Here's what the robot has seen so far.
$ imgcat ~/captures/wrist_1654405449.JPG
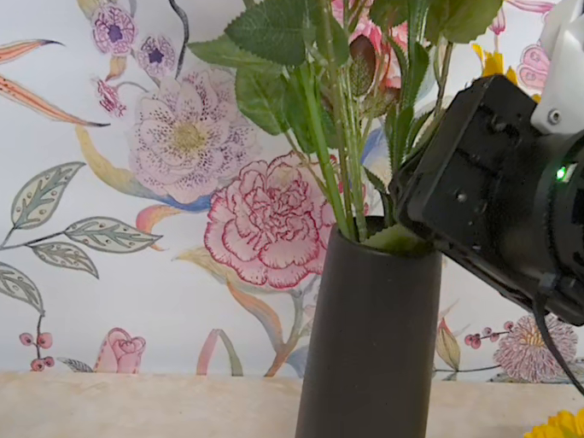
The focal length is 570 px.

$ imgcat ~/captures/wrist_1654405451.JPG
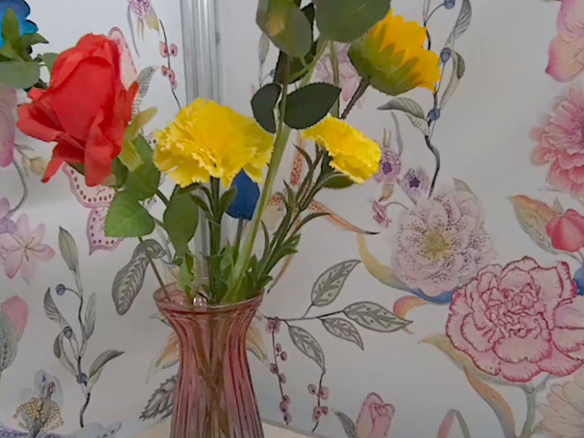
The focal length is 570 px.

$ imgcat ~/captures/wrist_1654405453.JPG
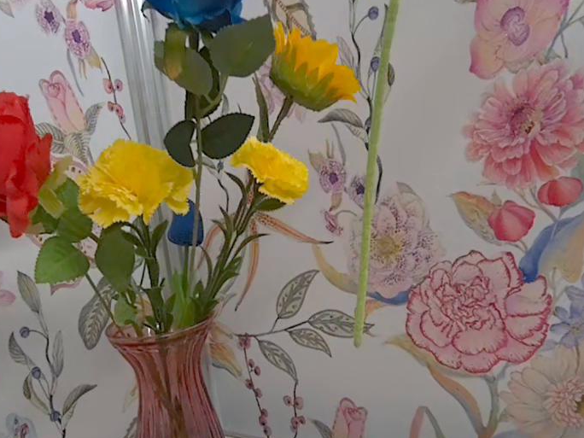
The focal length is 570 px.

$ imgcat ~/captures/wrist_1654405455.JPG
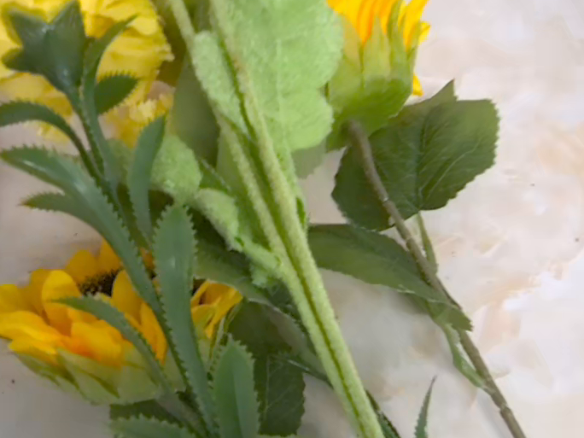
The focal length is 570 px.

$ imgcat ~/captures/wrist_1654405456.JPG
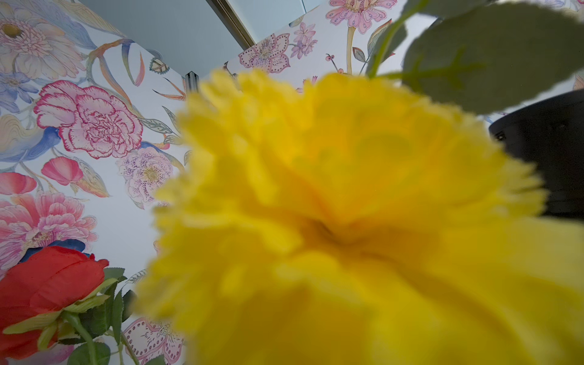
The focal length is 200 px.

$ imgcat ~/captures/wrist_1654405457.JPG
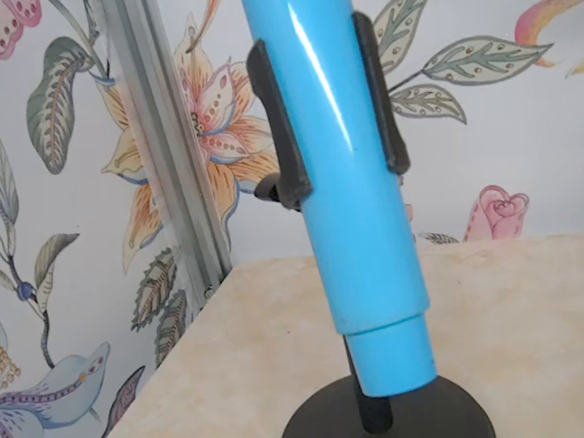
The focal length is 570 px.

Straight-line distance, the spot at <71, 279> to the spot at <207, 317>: 11.0 cm.
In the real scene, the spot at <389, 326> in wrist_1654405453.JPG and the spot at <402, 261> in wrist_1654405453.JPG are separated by 7.8 cm, point to point.
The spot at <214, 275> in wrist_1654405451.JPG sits 45.1 cm from the camera.
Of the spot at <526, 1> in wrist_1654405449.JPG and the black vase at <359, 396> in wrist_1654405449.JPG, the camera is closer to the black vase at <359, 396> in wrist_1654405449.JPG.
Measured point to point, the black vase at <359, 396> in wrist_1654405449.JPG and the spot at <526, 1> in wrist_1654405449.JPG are 36.7 cm apart.
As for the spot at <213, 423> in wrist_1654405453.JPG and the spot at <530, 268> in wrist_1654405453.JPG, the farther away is the spot at <530, 268> in wrist_1654405453.JPG.
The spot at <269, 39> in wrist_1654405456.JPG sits 61.8 cm from the camera.
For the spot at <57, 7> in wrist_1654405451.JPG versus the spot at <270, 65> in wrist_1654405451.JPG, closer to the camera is the spot at <57, 7> in wrist_1654405451.JPG.
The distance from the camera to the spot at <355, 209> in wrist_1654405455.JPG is 25.0 cm.
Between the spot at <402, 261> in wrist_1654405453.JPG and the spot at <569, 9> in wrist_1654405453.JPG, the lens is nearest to the spot at <569, 9> in wrist_1654405453.JPG.
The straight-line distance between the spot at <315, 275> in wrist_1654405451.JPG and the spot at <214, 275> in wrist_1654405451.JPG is 31.7 cm.
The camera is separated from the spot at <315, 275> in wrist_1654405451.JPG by 75.4 cm.
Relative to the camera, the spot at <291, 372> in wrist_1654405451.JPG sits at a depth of 79.2 cm.
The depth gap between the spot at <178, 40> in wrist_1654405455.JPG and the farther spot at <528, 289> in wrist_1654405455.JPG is 7.6 cm.
